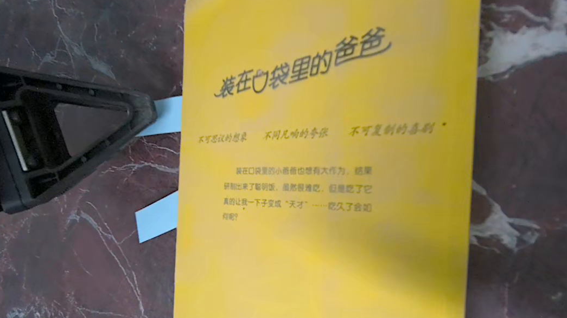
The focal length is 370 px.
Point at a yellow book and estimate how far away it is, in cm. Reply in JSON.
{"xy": [330, 49], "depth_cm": 16.1}
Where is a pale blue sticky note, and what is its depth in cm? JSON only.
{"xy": [156, 218], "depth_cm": 24.0}
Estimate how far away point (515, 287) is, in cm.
14.2
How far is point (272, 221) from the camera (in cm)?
17.5
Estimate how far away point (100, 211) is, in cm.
27.0
